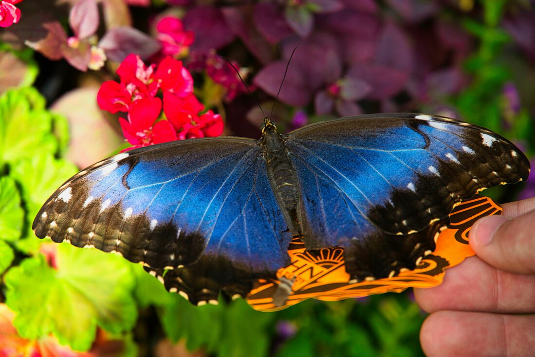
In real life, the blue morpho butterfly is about 12.9 centimeters long.
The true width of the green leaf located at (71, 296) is 3.7 centimeters.
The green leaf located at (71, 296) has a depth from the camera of 18.7 centimeters.
